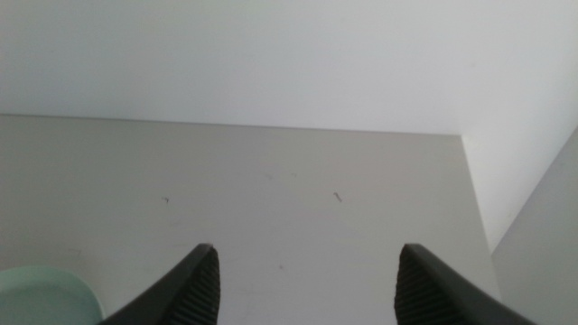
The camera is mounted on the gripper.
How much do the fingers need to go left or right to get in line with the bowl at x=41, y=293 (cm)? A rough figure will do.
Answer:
left by 26
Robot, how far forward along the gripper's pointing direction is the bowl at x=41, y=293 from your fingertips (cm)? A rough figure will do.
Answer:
25
